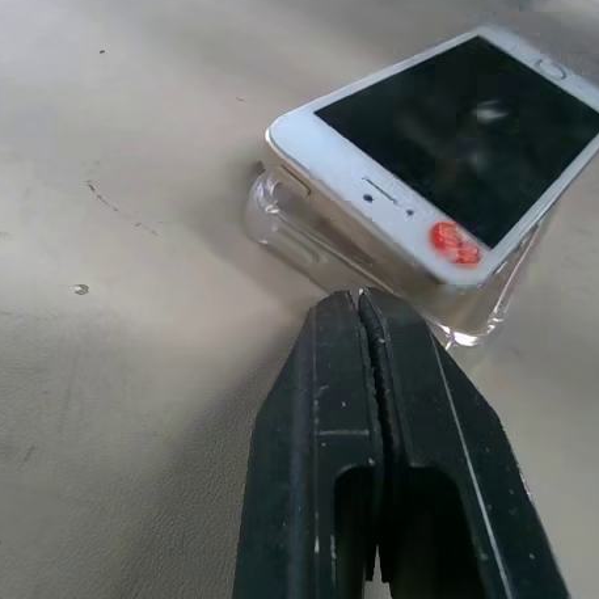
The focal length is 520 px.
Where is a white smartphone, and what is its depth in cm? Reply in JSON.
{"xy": [500, 147], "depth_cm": 13.2}
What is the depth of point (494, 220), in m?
0.12
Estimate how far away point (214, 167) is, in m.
0.12
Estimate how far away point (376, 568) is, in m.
0.07
